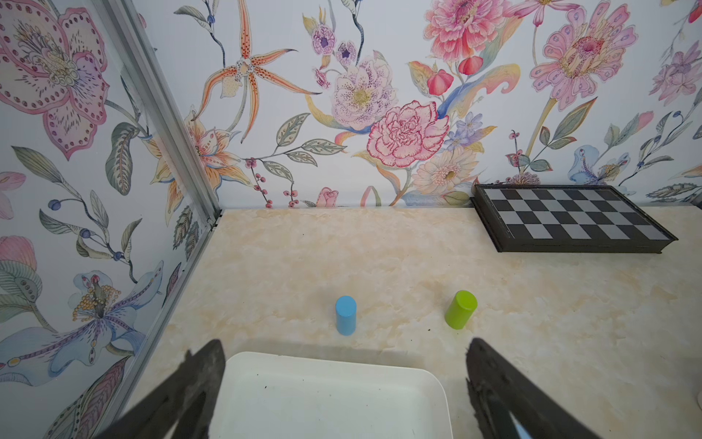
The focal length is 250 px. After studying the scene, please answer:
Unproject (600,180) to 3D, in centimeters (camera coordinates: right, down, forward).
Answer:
(58.0, -7.1, 56.4)

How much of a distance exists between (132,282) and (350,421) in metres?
0.384

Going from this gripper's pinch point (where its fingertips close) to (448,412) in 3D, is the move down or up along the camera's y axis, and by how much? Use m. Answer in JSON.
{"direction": "down", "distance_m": 0.152}

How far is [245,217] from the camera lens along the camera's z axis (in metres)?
0.556

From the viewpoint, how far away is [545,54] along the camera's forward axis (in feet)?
1.330

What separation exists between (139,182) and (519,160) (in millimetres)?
729

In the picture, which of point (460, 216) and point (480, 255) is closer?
point (480, 255)

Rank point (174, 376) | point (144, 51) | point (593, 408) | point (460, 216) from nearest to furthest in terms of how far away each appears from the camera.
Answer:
1. point (174, 376)
2. point (593, 408)
3. point (144, 51)
4. point (460, 216)

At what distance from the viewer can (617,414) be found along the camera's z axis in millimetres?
301

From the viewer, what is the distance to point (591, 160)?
0.531 metres

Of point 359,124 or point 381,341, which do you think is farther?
point 359,124

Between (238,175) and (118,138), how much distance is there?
208mm

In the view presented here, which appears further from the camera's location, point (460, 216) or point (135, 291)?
point (460, 216)

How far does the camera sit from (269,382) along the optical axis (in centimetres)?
32.5

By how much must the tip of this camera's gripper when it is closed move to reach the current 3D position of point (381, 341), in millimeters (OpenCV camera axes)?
(50, 126, 269)

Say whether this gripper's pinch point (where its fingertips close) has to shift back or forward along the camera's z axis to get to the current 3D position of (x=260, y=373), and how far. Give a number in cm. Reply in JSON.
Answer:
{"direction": "forward", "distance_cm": 23.7}

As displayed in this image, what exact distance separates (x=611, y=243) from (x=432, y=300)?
0.350 m

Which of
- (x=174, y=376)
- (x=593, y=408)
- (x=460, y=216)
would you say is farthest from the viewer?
(x=460, y=216)

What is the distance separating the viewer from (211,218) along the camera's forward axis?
1.922ft

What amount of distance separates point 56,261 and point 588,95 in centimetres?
83.6

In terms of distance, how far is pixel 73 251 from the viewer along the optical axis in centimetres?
30.8

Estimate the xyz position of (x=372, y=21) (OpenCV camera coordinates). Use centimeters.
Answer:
(3.9, -27.7, 37.9)

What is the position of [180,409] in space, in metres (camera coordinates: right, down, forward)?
(-0.049, 0.053, 0.071)

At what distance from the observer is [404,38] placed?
393mm

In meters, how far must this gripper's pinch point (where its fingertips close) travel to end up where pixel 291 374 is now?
0.289

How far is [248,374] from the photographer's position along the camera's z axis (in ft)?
1.088

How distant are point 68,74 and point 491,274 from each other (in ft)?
2.206
